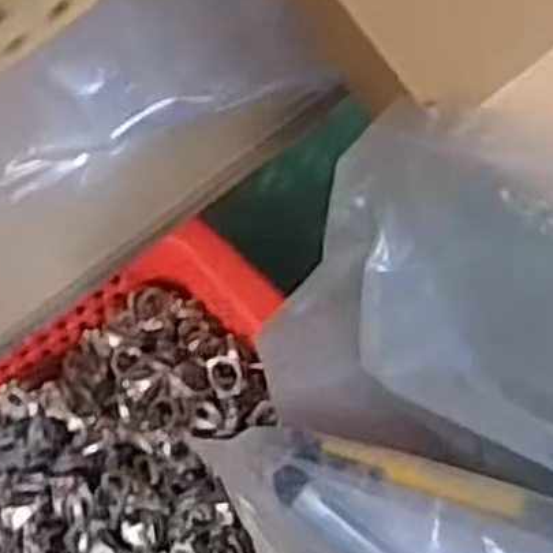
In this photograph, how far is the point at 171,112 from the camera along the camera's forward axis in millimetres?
456

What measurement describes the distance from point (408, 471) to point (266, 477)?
5.5 cm

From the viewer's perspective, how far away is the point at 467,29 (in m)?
0.38

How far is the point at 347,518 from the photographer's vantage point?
15.18 inches

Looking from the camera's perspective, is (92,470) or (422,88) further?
(92,470)

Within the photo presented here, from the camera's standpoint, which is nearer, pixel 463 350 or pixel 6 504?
pixel 463 350

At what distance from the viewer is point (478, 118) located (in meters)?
0.36

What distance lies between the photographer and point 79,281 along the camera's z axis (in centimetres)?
56.1

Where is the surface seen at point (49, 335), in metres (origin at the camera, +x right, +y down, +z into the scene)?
(-0.137, 0.037, 0.647)

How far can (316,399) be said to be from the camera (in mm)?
428

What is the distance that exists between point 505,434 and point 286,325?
101 millimetres

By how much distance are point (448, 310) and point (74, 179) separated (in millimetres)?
205

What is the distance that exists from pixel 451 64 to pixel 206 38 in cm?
14.3

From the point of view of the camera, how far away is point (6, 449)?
2.116 feet

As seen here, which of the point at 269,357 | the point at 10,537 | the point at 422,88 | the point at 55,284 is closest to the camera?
the point at 422,88

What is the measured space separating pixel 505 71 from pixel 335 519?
180mm

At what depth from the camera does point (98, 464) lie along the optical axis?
0.63 meters

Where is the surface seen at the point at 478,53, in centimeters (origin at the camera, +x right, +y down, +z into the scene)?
(7.5, -8.3, 38.0)

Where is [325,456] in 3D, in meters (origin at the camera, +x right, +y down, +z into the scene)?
(0.019, 0.069, 0.392)

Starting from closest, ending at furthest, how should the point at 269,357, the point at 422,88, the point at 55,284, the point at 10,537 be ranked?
the point at 422,88, the point at 269,357, the point at 55,284, the point at 10,537

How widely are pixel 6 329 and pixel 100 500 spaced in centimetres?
13.0

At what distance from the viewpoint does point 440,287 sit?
0.40m
